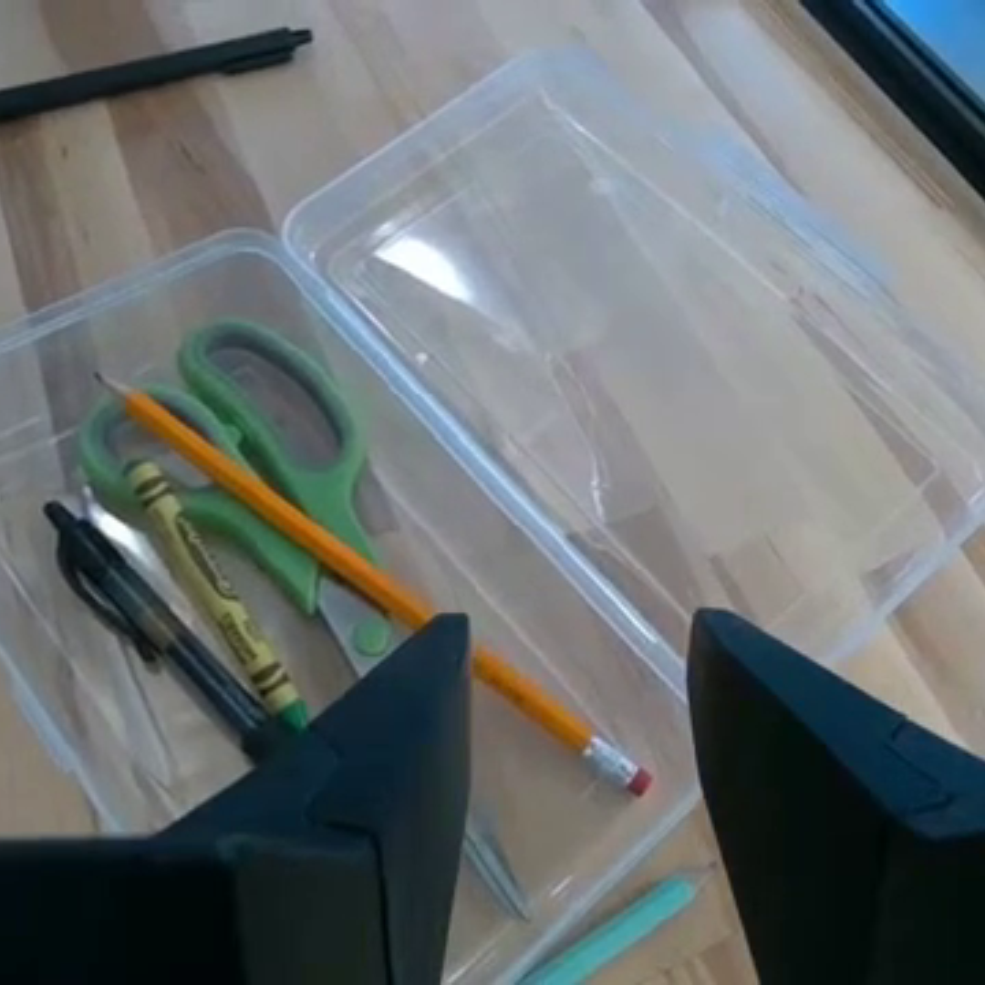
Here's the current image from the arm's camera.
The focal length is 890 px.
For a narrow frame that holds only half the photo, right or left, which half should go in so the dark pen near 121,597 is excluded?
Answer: right
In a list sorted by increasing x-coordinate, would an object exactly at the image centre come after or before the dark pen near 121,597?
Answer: after
